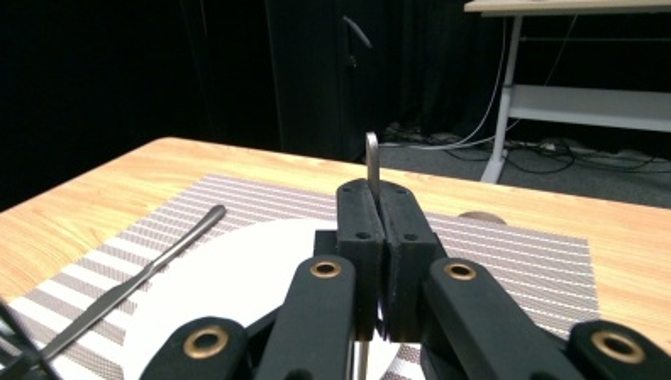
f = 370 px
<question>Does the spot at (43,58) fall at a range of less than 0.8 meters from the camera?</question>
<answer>No.</answer>
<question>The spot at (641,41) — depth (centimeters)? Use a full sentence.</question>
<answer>Seen from the camera, the spot at (641,41) lies at a depth of 139.7 centimeters.</answer>
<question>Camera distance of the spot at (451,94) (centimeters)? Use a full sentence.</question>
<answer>From the lens, the spot at (451,94) is about 190.6 centimeters away.</answer>
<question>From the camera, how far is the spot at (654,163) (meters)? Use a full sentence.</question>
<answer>From the viewpoint of this photo, the spot at (654,163) is 1.598 meters away.</answer>
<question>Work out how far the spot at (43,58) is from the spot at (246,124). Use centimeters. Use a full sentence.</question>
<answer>The direct distance between the spot at (43,58) and the spot at (246,124) works out to 70.4 centimeters.</answer>
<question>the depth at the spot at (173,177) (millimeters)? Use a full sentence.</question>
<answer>Measured from the camera, the spot at (173,177) is 513 millimeters away.</answer>
